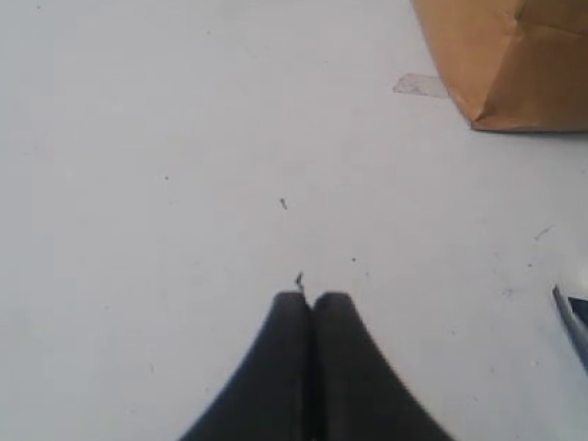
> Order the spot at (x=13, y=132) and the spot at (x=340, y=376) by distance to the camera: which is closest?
The spot at (x=340, y=376).
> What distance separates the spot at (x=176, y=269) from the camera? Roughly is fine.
29 centimeters.
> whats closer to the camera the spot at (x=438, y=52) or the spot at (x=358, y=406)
The spot at (x=358, y=406).
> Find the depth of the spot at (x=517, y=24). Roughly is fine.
33 centimeters.
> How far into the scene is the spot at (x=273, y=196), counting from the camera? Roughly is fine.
32 centimeters.
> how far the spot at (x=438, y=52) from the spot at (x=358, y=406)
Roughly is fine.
36 centimeters.
